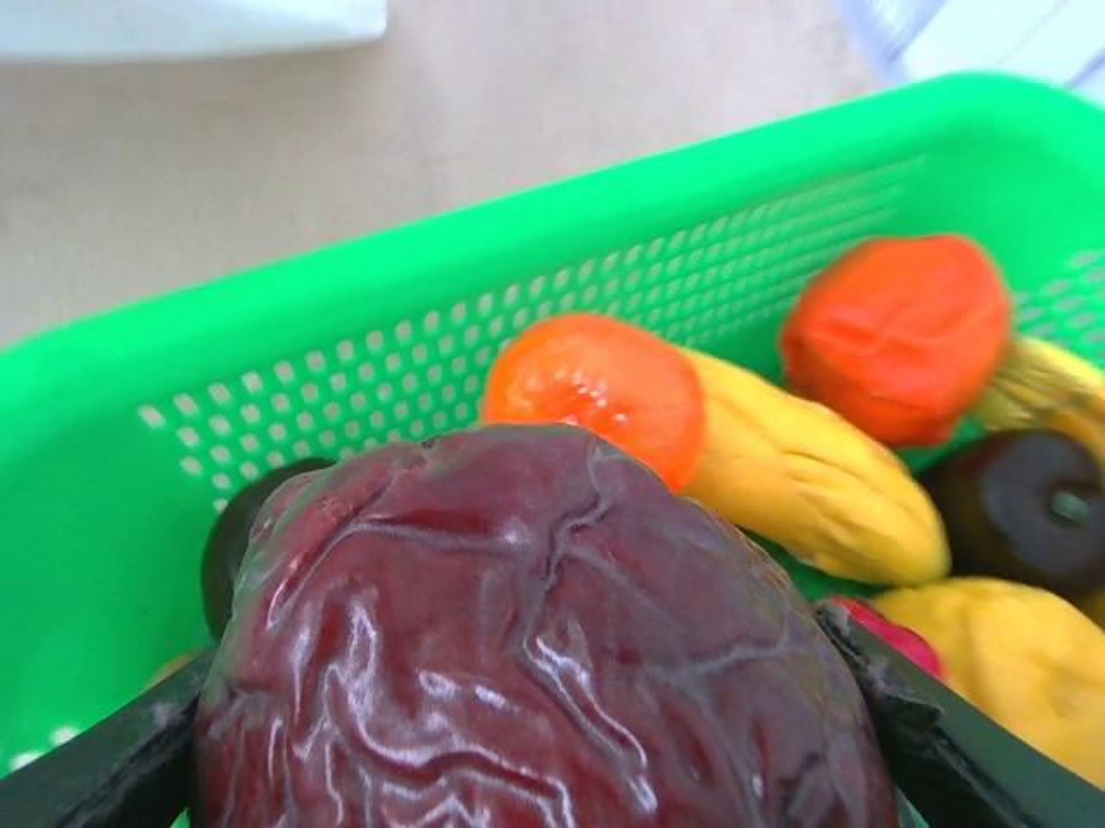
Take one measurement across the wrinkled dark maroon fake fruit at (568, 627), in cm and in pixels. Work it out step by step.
Physical size ≈ 6.6 cm
Edge pixels: (227, 627), (817, 627)
Apparent size = 817 - 227 = 590 px
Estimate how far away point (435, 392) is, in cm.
19.0
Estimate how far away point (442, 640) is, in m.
0.064
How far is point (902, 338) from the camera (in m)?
0.210
